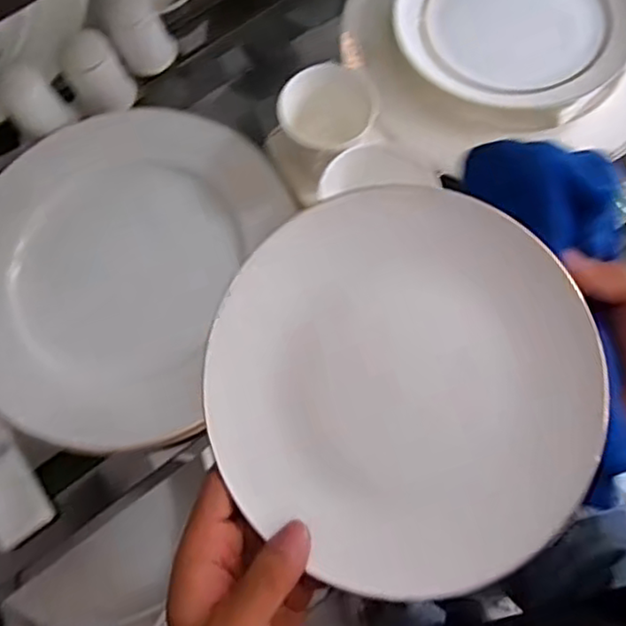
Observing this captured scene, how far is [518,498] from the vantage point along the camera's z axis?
29.9 cm

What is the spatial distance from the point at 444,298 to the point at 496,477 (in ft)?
0.275

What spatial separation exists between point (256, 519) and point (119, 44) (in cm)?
40.7

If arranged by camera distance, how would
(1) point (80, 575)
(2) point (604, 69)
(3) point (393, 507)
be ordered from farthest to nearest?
1. (1) point (80, 575)
2. (2) point (604, 69)
3. (3) point (393, 507)

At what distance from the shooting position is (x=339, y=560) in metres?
0.314

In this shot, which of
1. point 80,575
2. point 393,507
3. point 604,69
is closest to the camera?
point 393,507

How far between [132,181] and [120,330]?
0.376 ft

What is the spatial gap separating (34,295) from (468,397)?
1.093ft

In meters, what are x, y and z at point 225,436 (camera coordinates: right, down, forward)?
(-0.043, 0.060, 0.333)

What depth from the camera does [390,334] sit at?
325mm

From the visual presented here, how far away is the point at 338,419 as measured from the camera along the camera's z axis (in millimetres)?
328

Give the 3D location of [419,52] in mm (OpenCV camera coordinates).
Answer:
(83, -204, 498)

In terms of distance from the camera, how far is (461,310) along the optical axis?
1.039 ft

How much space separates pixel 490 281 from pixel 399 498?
11.0 cm

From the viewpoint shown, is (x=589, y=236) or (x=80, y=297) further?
(x=80, y=297)

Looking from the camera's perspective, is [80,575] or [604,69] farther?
[80,575]

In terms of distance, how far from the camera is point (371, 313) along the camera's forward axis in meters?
0.328

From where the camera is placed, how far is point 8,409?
0.474 m

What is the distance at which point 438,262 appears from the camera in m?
0.320

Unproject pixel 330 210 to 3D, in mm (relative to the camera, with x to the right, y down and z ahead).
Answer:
(9, -52, 332)

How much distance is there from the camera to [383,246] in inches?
12.81

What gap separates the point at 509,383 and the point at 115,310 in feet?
1.009
